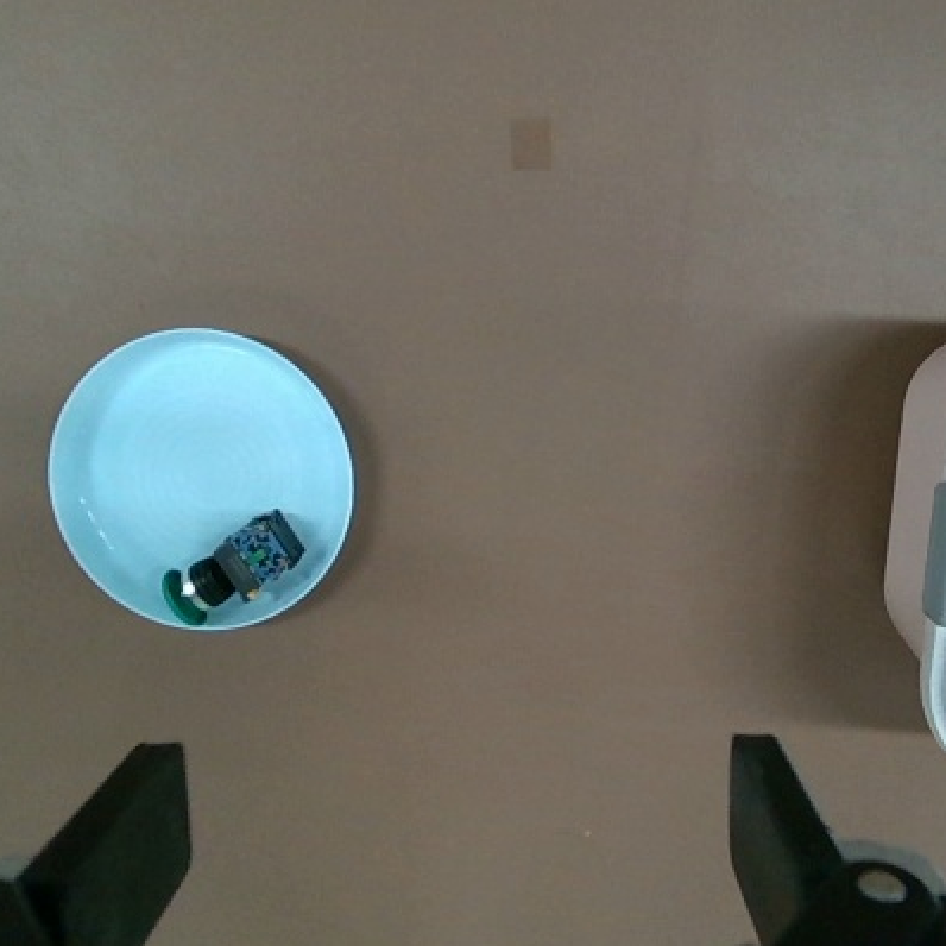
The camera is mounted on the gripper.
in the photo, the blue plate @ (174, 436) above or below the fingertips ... above
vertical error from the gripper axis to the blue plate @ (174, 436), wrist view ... 11 millimeters up
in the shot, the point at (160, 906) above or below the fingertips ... below
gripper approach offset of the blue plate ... 400 millimeters
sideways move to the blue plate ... 204 millimeters left
